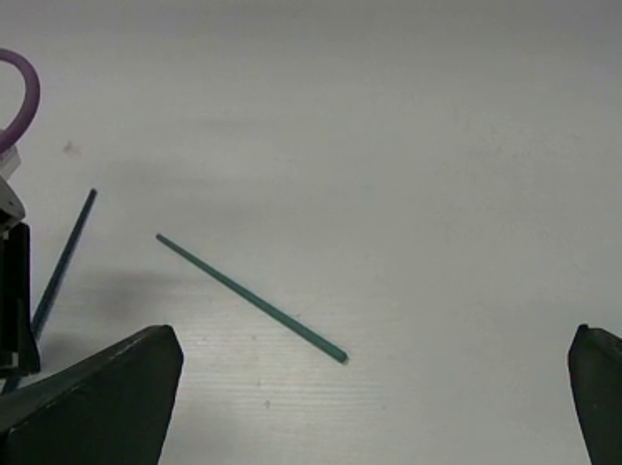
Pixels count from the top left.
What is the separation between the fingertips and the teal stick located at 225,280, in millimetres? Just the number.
364
